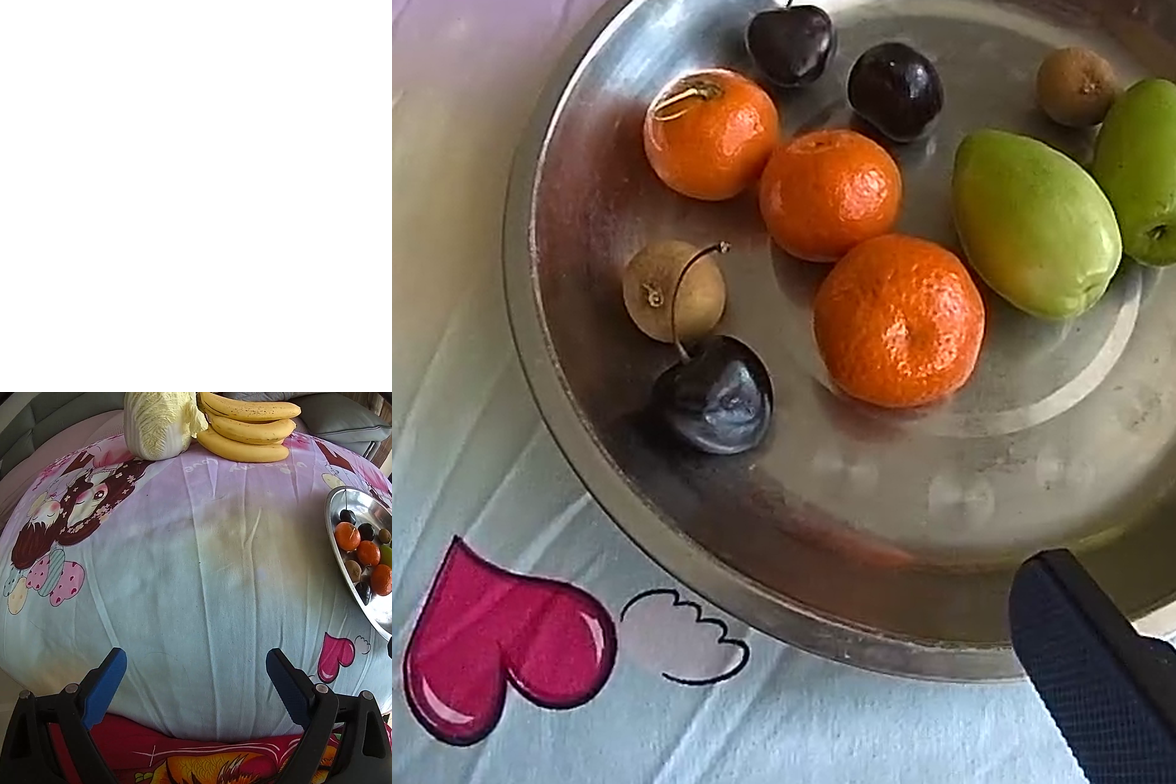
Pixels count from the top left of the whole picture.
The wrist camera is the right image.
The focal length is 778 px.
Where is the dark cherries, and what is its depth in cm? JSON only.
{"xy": [713, 401], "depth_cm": 18.3}
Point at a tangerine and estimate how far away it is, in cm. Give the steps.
Pixel: (899, 321)
Opposite edges: (899, 235), (899, 407)
Span in the image = 407 - 235 = 172 px
True span: about 4.0 cm
Depth = focal length * true span / span in the image = 778 * 4.0 / 172 = 18.1 cm
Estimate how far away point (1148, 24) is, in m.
0.208
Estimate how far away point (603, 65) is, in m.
0.219
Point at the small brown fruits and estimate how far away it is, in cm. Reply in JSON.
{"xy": [675, 294], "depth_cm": 19.2}
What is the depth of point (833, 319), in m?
0.180
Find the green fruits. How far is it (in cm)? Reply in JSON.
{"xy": [1035, 225], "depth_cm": 17.2}
